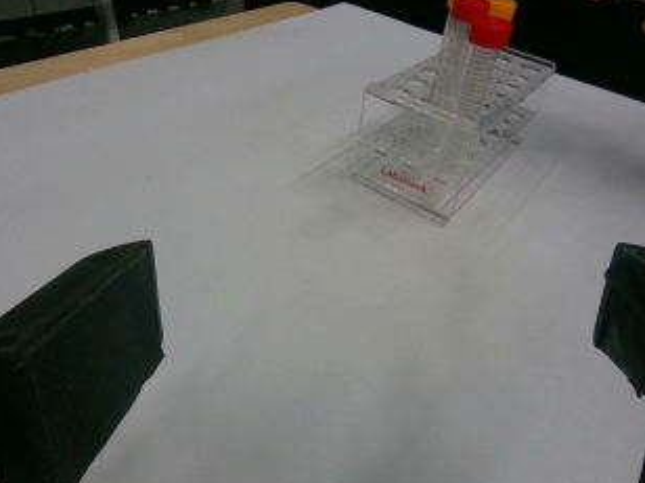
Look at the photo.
what depth is the spot at pixel (308,375) at
Give it in centimeters.
Answer: 21.6 cm.
what depth is the spot at pixel (254,38) at
Give it in centimeters.
Answer: 52.9 cm.
what depth is the spot at pixel (290,55) at
Give it in centimeters.
Answer: 50.4 cm.
what depth is the spot at pixel (405,297) at
Give it in centimeters.
Answer: 25.6 cm.
what depth is the spot at pixel (392,86) at
Give it in centimeters.
Answer: 30.2 cm.
what depth is the spot at pixel (457,408) at
Give it in centimeters.
Answer: 20.8 cm.
how far is the spot at pixel (457,408) from the spot at pixel (392,86) in real life
Give it in centimeters.
Answer: 20.5 cm.
